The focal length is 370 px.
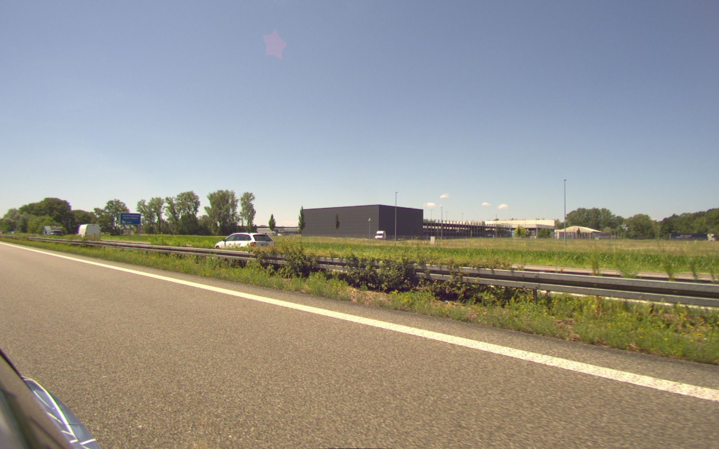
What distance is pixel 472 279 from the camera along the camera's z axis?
7.41 m

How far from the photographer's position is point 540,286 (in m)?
6.56

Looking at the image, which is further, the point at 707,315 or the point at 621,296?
the point at 707,315

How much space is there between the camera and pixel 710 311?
20.8 feet

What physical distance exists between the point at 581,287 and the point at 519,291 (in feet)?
3.67

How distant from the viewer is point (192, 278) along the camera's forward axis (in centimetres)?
1165

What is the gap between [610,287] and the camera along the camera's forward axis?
5.92 meters

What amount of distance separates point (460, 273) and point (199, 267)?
11334 millimetres

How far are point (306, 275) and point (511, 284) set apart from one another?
5.93 m

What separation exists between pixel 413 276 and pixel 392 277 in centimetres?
53

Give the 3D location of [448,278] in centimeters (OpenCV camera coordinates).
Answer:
(195, 111, 776)

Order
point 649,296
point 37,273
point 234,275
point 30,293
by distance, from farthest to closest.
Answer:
point 37,273
point 234,275
point 30,293
point 649,296

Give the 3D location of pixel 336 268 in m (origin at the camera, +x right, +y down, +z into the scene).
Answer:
(-0.47, 1.18, 9.98)

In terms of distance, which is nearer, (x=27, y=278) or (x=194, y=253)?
(x=27, y=278)

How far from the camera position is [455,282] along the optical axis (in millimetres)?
7714

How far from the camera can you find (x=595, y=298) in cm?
712

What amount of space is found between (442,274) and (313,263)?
395 centimetres

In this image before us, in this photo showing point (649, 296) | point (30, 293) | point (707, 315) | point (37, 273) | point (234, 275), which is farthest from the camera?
point (37, 273)

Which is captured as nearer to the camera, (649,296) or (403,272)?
(649,296)

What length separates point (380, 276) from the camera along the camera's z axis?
8.75 meters

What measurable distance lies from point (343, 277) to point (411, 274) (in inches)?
111

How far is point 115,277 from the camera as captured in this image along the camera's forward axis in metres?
12.0

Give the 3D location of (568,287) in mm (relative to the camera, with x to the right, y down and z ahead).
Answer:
(3595, 1057, 6260)
